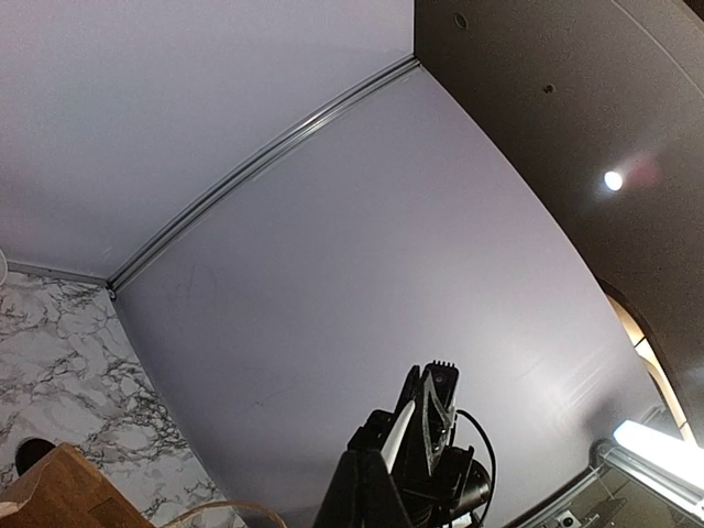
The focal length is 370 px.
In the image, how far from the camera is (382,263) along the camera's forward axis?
765 mm

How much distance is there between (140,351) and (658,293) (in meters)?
2.442

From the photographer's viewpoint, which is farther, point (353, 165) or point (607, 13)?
point (607, 13)

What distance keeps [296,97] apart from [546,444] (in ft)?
2.999

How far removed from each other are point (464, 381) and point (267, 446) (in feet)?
1.457

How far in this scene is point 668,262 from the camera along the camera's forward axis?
1.495m

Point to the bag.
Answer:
(55,490)

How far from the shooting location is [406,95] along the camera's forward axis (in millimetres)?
813

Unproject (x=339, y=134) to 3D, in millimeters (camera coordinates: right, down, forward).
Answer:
(-44, -314, 817)

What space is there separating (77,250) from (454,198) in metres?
0.819

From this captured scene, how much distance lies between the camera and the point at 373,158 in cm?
79.9

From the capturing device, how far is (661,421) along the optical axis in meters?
0.595

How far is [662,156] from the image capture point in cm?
119.9

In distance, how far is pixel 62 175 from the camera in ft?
1.535

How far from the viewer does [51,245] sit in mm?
563

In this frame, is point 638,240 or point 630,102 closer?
point 630,102

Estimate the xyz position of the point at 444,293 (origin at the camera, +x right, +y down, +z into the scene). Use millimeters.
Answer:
(175, 44, 741)

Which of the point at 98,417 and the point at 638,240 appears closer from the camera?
the point at 98,417
